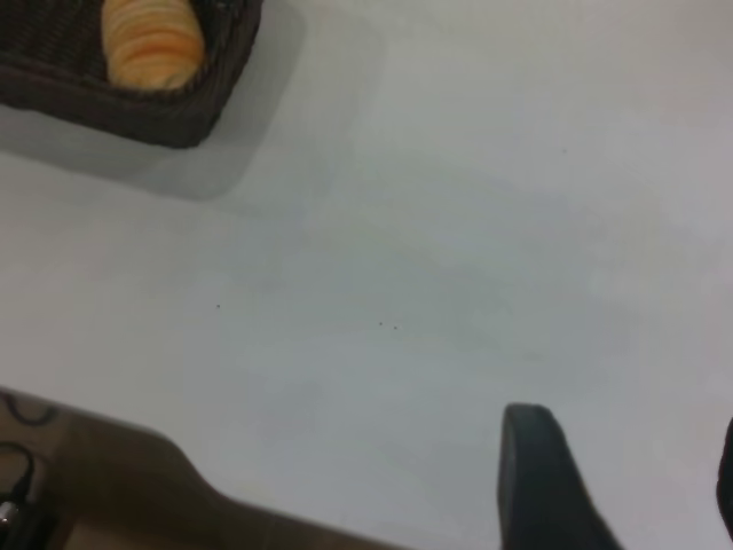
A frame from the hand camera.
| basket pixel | (173, 110) |
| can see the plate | no |
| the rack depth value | not in frame |
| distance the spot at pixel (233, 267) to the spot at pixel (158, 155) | 10.7 cm |
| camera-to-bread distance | 43.8 cm |
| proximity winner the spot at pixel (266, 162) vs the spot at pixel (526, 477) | the spot at pixel (526, 477) |
